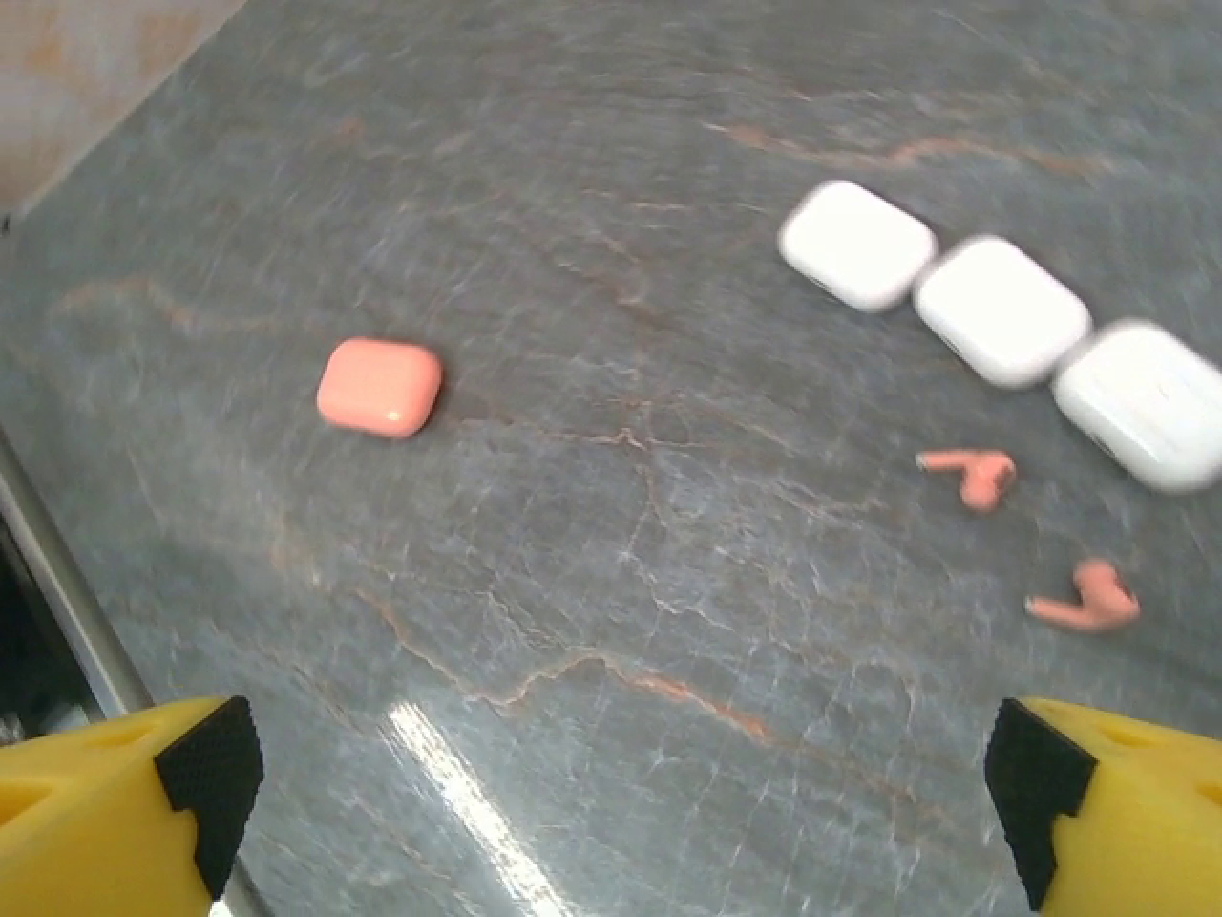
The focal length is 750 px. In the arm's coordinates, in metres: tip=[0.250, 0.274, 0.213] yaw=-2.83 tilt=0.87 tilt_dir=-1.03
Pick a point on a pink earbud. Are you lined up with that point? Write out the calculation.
Pink earbud: at (1110, 606)
Spot straight below the gripper: (764, 745)
Offset right in the image ≈ 0.118 m
Offset up in the image ≈ 0.042 m
Image right, in the arm's axes = (cos(yaw), sin(yaw)) = (cos(-2.83), sin(-2.83)) = (-0.952, -0.307)
Image up, in the arm's axes = (-sin(yaw), cos(yaw)) = (0.307, -0.952)
Move = offset right × image right + offset up × image up = 0.118 × (-0.952, -0.307) + 0.042 × (0.307, -0.952) = (-0.099, -0.076) m
Goal = tip + move = (0.250, 0.274) + (-0.099, -0.076) = (0.151, 0.198) m
Length of the move = √((-0.099)² + (-0.076)²) = 0.125 m
Lined up (within 0.02 m)? 0.125 ≥ 0.02, so no
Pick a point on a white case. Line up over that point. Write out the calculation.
White case: at (850, 239)
Spot straight below the gripper: (764, 745)
Offset right in the image ≈ 0.052 m
Offset up in the image ≈ 0.193 m
Image right, in the arm's axes = (cos(yaw), sin(yaw)) = (cos(-2.83), sin(-2.83)) = (-0.952, -0.307)
Image up, in the arm's axes = (-sin(yaw), cos(yaw)) = (0.307, -0.952)
Move = offset right × image right + offset up × image up = 0.052 × (-0.952, -0.307) + 0.193 × (0.307, -0.952) = (0.010, -0.200) m
Goal = tip + move = (0.250, 0.274) + (0.010, -0.200) = (0.260, 0.074) m
Length of the move = √(0.010² + (-0.200)²) = 0.200 m
Lined up before moving (within 0.02 m)? 0.200 ≥ 0.02, so no
